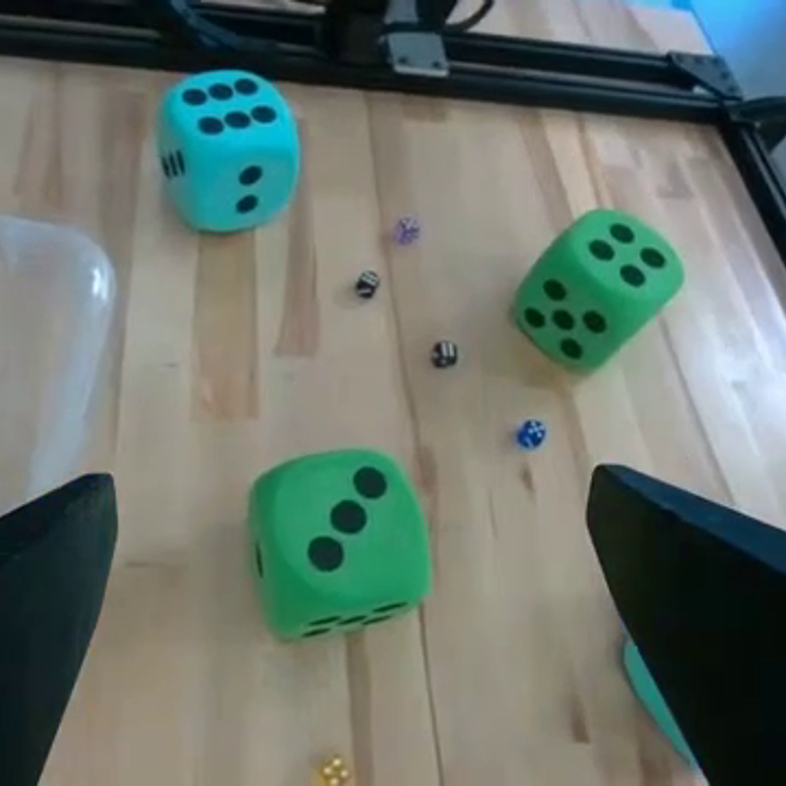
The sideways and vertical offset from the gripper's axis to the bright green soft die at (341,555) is 8 mm right and 135 mm down.
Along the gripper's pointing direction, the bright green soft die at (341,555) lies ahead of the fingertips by 189 mm.
